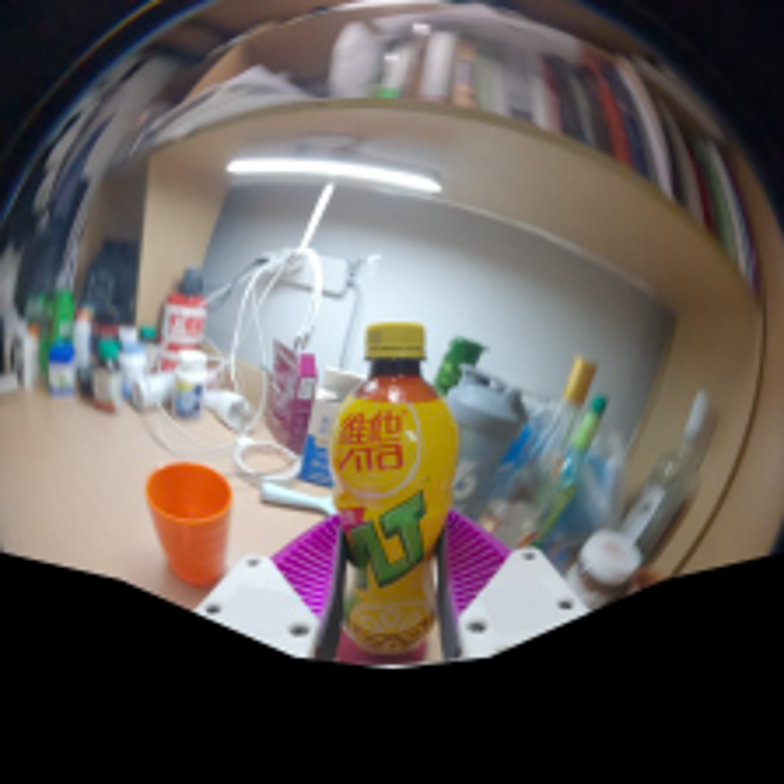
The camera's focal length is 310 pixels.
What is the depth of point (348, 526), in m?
0.112
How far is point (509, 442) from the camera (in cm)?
30.2
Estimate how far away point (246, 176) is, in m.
0.442
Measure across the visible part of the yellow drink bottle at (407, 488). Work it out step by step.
True span: about 4.2 cm
Endpoints: (337, 488), (449, 488)
Span in the image = 449 - 337 = 112 px
